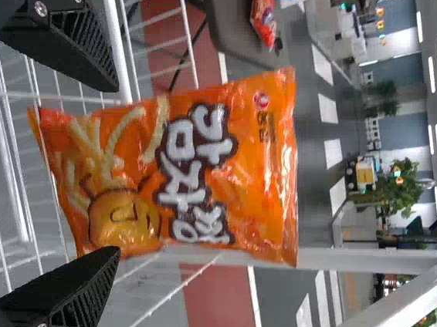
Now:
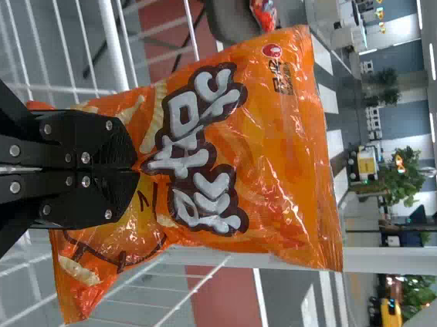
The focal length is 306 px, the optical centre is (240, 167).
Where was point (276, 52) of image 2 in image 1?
moved
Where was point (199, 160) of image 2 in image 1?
moved
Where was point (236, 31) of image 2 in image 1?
[236, 42]
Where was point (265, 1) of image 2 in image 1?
[265, 15]
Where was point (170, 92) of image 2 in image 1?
moved
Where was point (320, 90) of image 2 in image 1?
[319, 101]
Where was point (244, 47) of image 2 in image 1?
moved
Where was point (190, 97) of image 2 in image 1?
moved
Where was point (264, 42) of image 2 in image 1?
moved
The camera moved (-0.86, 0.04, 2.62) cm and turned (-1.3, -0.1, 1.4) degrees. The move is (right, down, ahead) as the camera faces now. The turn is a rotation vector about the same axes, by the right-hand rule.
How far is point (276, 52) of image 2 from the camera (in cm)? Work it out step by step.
Match in image 1: it moved, so can't triangulate
Estimated depth ~ 21.3 cm
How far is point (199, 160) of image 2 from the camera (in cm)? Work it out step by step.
Match in image 1: it moved, so can't triangulate
Estimated depth ~ 20.4 cm
